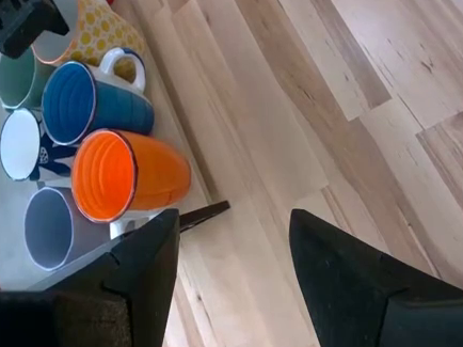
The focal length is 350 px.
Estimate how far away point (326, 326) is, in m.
0.082
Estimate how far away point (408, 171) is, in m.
0.313
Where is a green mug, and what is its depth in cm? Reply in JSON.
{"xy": [21, 76], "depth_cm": 42.9}
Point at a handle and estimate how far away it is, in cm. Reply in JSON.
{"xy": [118, 53], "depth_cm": 35.0}
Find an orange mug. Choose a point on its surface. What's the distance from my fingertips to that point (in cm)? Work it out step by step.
Where the fingertips would meet: at (240, 226), depth ≈ 11.0 cm
Orange mug: at (131, 176), depth ≈ 29.8 cm
Forward = object depth − fingertip depth = 29.8 − 11.0 = 18.8 cm
Right of the fingertips ≈ -7.6 cm
Down from the fingertips ≈ -1.0 cm
Total distance = √(forward² + right² + down²) = √(18.8² + (-7.6)² + (-1.0)²) = 20.3 cm
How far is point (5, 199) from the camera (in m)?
1.881
